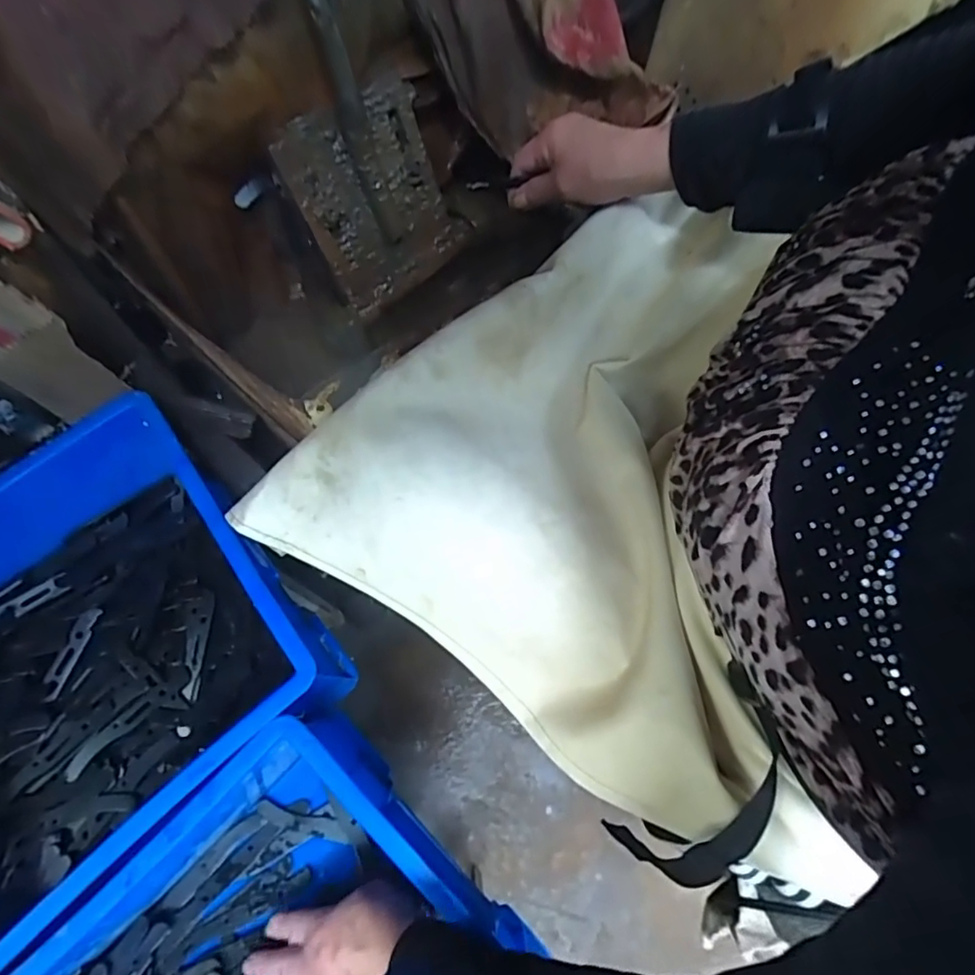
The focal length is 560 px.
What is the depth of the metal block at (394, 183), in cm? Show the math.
Endpoints: (311, 112), (402, 297)
Real size: about 20.2 cm
Apparent size = sqrt((402 - 311)^2 + (297 - 112)^2) = 206 px
Depth = focal length * real size / apparent size = 560 * 20.2 / 206 = 54.9 cm
